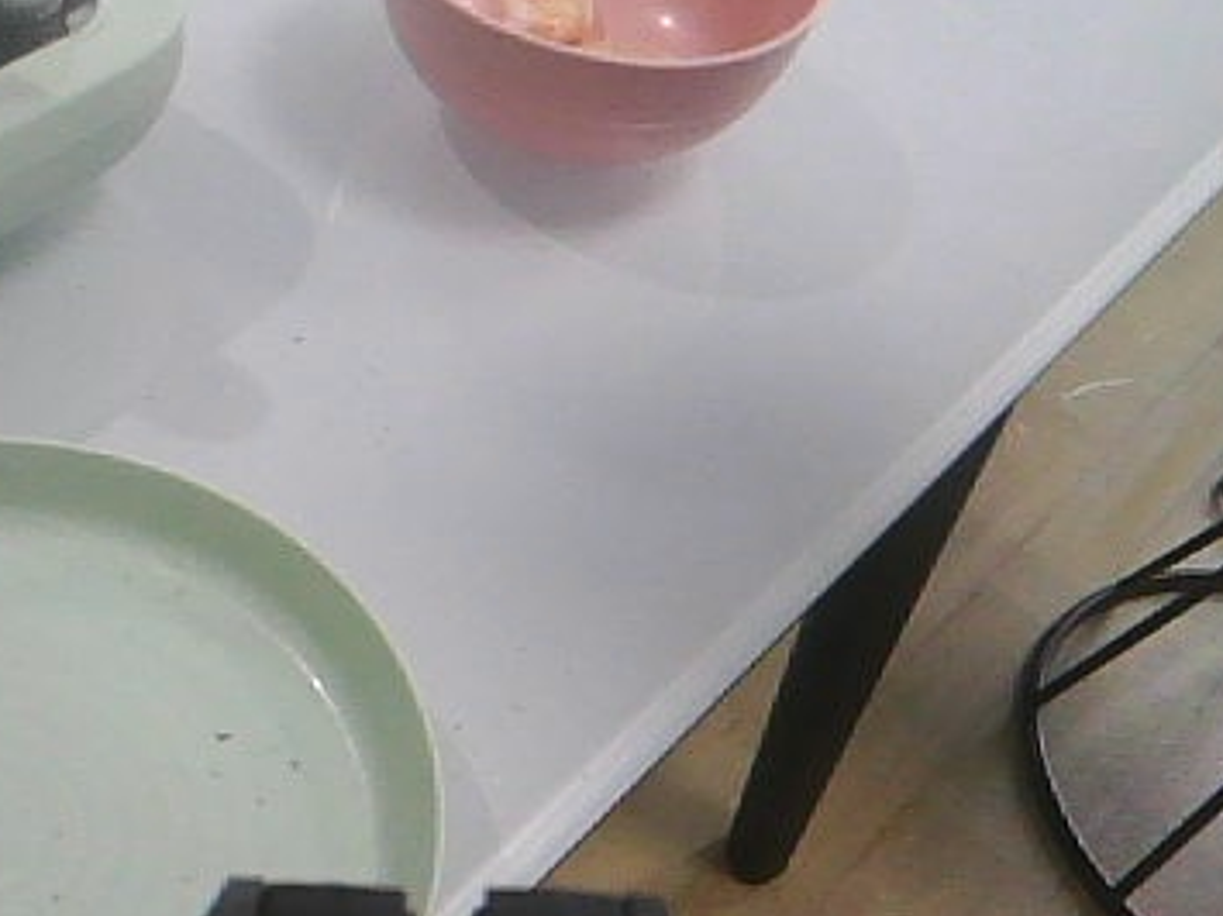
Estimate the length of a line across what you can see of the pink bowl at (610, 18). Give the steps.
Real size: about 12.3 cm
Endpoints: (391, 18), (811, 18)
Size in pixels = 811 - 391 = 420 px
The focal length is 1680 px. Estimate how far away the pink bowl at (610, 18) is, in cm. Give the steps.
Distance from the camera = focal length * real size / size in pixels = 1680 * 12.3 / 420 = 49.2 cm
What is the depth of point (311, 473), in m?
0.422
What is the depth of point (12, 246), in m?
0.455
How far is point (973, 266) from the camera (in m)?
0.516
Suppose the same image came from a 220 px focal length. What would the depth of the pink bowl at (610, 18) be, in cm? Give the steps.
Distance from the camera = focal length * real size / size in pixels = 220 * 12.3 / 420 = 6.4 cm
